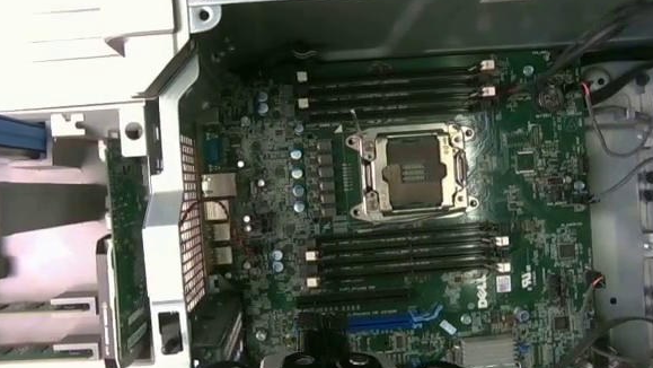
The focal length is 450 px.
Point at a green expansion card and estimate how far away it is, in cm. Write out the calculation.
Position in the image: (121, 268)
Edge pixels: (119, 139), (125, 365)
Span in pixels = sqrt((125 - 119)^2 + (365 - 139)^2) = 226 px
Real span ≈ 15.3 cm
Depth = focal length * real span / span in pixels = 450 * 15.3 / 226 = 30.5 cm
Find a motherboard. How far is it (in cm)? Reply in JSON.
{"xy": [399, 198], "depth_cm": 34.9}
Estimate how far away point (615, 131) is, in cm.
36.6
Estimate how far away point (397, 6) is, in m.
0.237
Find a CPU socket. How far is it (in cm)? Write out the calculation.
Position in the image: (412, 164)
Edge pixels: (361, 175), (465, 169)
Span in pixels = sqrt((465 - 361)^2 + (175 - 169)^2) = 104 px
Real span ≈ 8.3 cm
Depth = focal length * real span / span in pixels = 450 * 8.3 / 104 = 35.9 cm
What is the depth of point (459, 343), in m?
0.353
